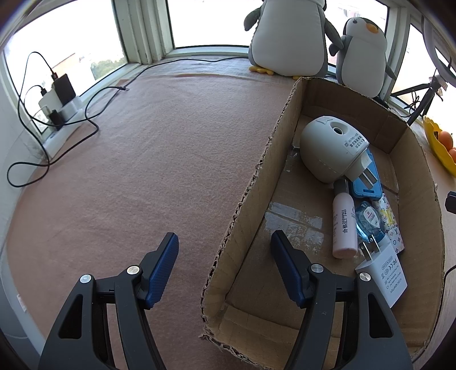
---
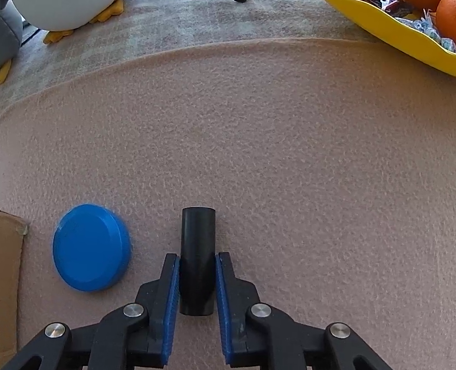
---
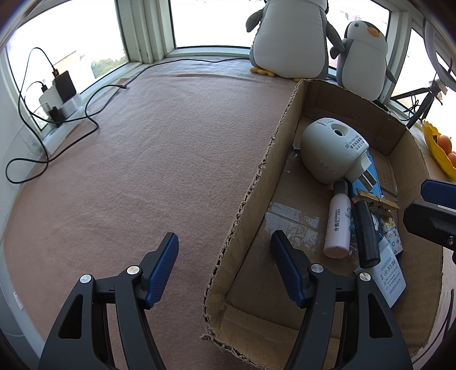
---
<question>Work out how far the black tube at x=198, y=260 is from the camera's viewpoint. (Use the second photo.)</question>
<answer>4.5 inches.</answer>
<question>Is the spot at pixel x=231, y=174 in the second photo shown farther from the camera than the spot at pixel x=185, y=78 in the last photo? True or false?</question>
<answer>False.</answer>
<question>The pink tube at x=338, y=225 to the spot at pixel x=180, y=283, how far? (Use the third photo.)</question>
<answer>4.9 inches.</answer>
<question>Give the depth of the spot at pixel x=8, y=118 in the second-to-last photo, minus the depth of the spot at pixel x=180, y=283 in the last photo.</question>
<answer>2.7 inches.</answer>
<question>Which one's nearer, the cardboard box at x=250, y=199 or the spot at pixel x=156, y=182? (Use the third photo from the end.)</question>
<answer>The cardboard box at x=250, y=199.</answer>
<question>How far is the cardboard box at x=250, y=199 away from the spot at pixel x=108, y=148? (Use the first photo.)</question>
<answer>8.6 inches.</answer>
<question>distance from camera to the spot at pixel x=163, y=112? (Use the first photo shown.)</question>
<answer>9.1 inches.</answer>
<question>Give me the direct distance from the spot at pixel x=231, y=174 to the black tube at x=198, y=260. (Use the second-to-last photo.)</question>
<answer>1.9 inches.</answer>
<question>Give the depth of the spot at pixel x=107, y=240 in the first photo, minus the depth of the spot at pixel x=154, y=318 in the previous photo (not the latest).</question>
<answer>2.2 inches.</answer>
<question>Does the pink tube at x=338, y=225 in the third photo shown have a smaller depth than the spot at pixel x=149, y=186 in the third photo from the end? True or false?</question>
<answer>True.</answer>
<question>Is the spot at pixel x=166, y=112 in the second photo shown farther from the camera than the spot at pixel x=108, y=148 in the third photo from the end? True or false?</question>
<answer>False.</answer>
